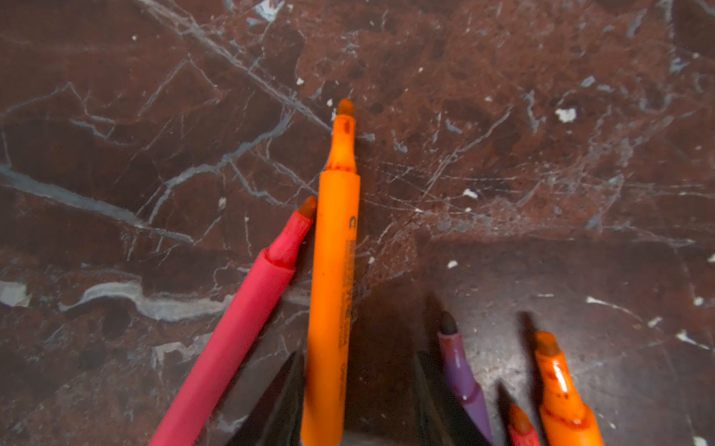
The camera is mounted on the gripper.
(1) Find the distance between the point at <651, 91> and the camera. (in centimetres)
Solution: 8.8 centimetres or so.
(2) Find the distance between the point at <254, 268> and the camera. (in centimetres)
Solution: 9.8 centimetres or so.
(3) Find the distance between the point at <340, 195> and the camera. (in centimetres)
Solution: 9.0 centimetres or so.
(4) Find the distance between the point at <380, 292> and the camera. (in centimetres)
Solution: 10.2 centimetres or so.
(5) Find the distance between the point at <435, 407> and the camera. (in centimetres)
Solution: 6.7 centimetres or so.
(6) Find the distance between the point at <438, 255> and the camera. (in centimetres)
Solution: 9.9 centimetres or so.
